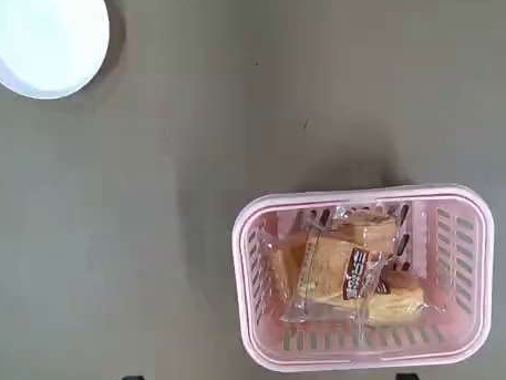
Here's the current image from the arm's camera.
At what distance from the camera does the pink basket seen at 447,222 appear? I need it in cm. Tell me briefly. In camera coordinates, the pink basket seen at 447,222 has a depth of 52.5 centimeters.
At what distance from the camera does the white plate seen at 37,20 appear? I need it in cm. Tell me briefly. In camera coordinates, the white plate seen at 37,20 has a depth of 55.6 centimeters.
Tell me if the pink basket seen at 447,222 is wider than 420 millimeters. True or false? False.
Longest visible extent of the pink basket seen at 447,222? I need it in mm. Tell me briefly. The longest side of the pink basket seen at 447,222 is approximately 267 millimeters.
